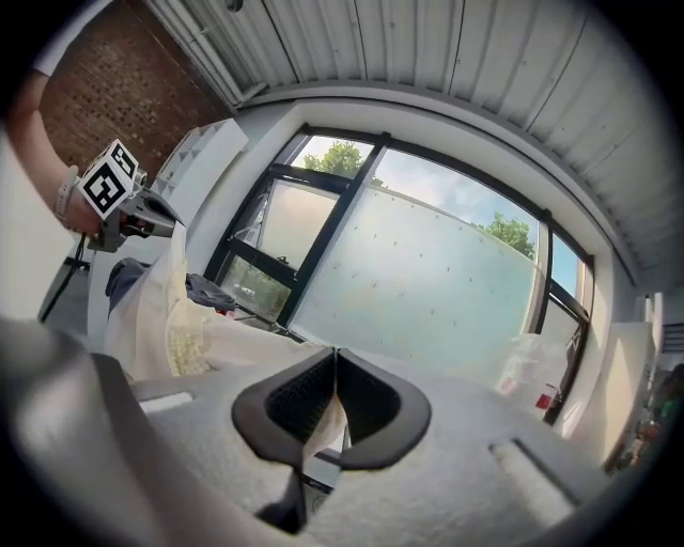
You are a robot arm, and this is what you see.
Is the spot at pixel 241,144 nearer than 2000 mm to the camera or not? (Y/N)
Y.
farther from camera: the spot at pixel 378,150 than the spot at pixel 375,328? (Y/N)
Y.
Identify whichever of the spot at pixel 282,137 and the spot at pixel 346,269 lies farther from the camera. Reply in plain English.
The spot at pixel 282,137, I'd say.
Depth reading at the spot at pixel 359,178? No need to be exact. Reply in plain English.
Looks like 1113 mm.
